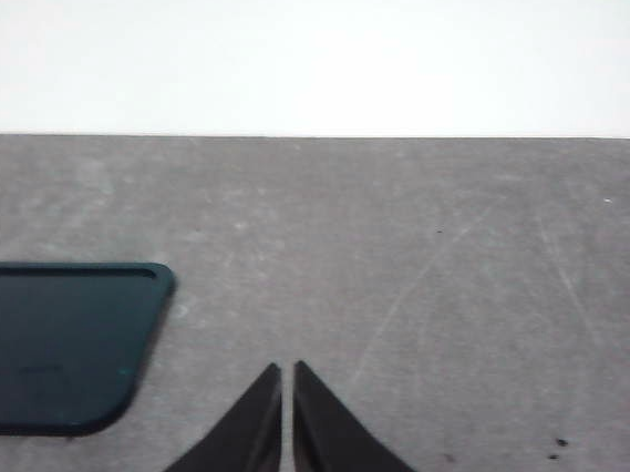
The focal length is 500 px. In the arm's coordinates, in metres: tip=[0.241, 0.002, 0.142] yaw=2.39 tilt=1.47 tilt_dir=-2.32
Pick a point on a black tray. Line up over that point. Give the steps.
Black tray: pixel (26, 342)
Where the gripper would land: below the picture
Gap right in the picture: about -0.171 m
Gap up in the picture: about 0.166 m
Picture right, in the arm's axes = (cos(yaw), sin(yaw)) = (cos(2.39), sin(2.39)) = (-0.731, 0.683)
Picture up, in the arm's axes = (-sin(yaw), cos(yaw)) = (-0.683, -0.731)
Move = gap right * picture right + gap up * picture up = -0.171 * (-0.731, 0.683) + 0.166 * (-0.683, -0.731) = (0.012, -0.238) m
New position = tip + move = (0.241, 0.002) + (0.012, -0.238) = (0.253, -0.236) m
Length of the move = sqrt(0.012^2 + (-0.238)^2) = 0.238 m
Lined up already (within 0.02 m)? 0.238 >= 0.02, so no
